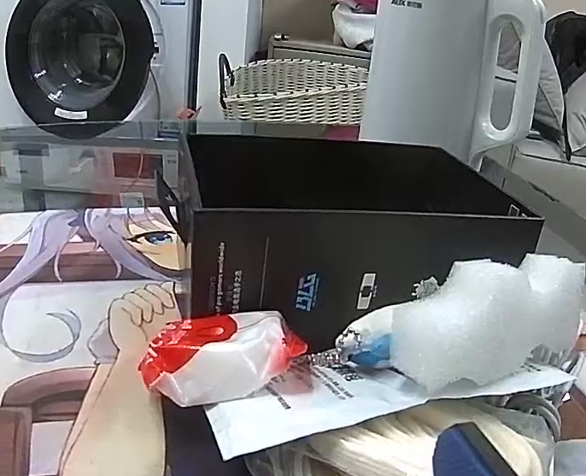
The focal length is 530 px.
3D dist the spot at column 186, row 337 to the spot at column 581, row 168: 4.4 feet
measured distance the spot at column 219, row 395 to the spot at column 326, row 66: 4.6 feet
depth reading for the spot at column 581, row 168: 4.0 feet
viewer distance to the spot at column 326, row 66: 4.8 feet
